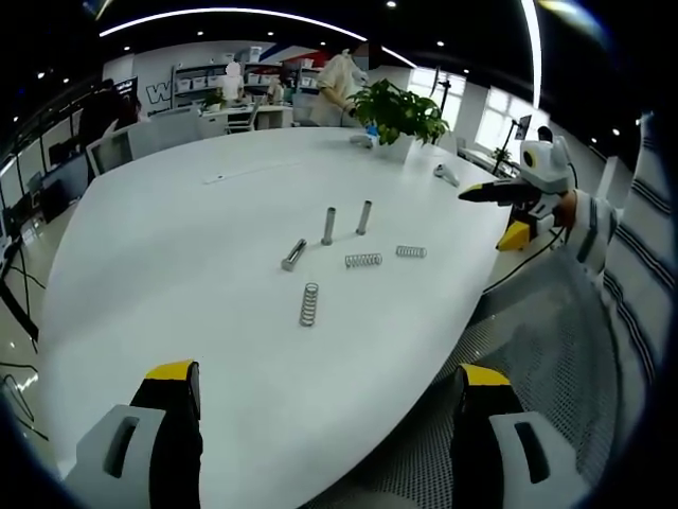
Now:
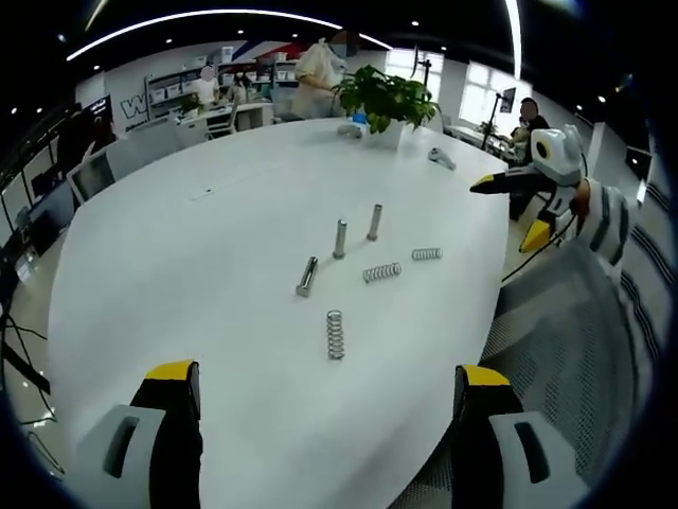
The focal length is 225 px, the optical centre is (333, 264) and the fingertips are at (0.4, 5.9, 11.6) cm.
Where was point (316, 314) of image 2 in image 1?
[295, 286]
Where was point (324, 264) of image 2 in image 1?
[312, 247]
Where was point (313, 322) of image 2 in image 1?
[291, 293]
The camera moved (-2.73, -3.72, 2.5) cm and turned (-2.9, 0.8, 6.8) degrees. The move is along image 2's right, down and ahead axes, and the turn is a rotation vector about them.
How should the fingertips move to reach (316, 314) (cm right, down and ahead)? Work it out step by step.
Same point in image 1: (295, 286)
Lens distortion: small
Without the rotation = (295, 286) rotated by (2.9, -0.8, -6.8) degrees = (294, 279)
Shift in y = 279 - 314 = -35 px
Pixels from centre = 279 - 264 = 15 px
Depth = (focal length · move down - pixels from centre · move ahead) / shift = (225 · (-3.72) - 15 · 2.5) / (-35) = (-837 - 37.5) / (-35) = -874.5 / (-35) = 25.0 cm
Right of the camera = (x - centre x) · depth / focal length = (316 - 333) · 25.0 / 225 = -1.9 cm
Down from the camera = (y - centre y) · depth / focal length = (314 - 264) · 25.0 / 225 = 5.6 cm
From the fingertips = (right, down, depth) - fingertips = (-1.9, 5.6, 25.0) - (0.4, 5.9, 11.6) = (-2.3, -0.3, 13.4) cm
Between the fingers? no
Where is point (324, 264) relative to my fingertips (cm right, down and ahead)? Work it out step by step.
Same point in image 1: (312, 247)
Lens distortion: small
Without the rotation = (312, 247) rotated by (2.9, -0.8, -6.8) degrees = (306, 238)
Shift in y = 238 - 264 = -26 px
Pixels from centre = 238 - 264 = -26 px
Depth = (focal length · move down - pixels from centre · move ahead) / shift = (225 · (-3.72) - (-26) · 2.5) / (-26) = (-837 - (-65)) / (-26) = -772 / (-26) = 29.7 cm
Right of the camera = (x - centre x) · depth / focal length = (324 - 333) · 29.7 / 225 = -1.2 cm
Down from the camera = (y - centre y) · depth / focal length = (264 - 264) · 29.7 / 225 = 0.0 cm
From the fingertips = (right, down, depth) - fingertips = (-1.2, 0.0, 29.7) - (0.4, 5.9, 11.6) = (-1.6, -5.9, 18.1) cm
Between the fingers? no
